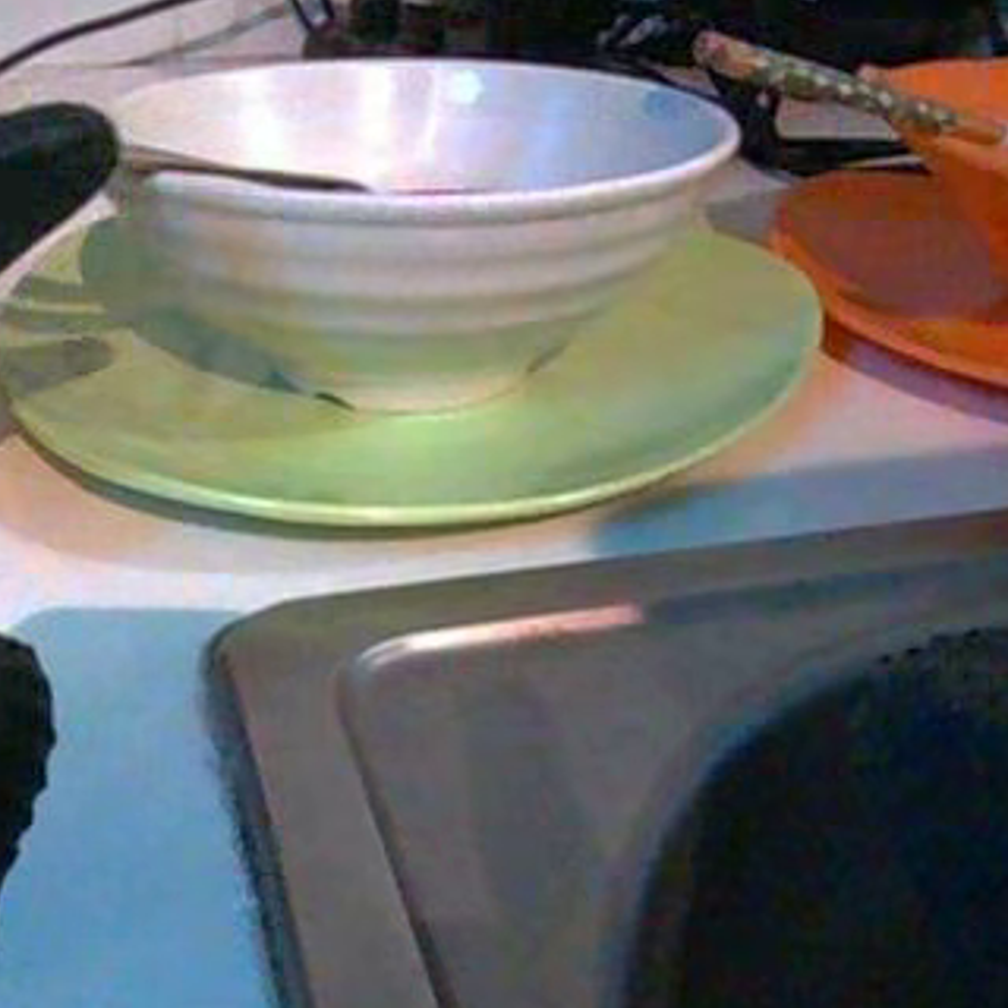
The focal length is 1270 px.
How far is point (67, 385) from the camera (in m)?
0.316
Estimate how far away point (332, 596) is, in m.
0.246
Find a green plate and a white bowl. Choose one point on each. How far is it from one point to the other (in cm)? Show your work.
Green plate: at (165, 407), depth ≈ 31.0 cm
White bowl: at (395, 297), depth ≈ 26.6 cm
Difference in the image plane ≈ 5.9 cm
Depth difference = 31.0 - 26.6 = 4.4 cm
Distance = √(difference in the image plane² + depth difference²) = √(5.9² + 4.4²) = 7.4 cm
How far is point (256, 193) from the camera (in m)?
0.246
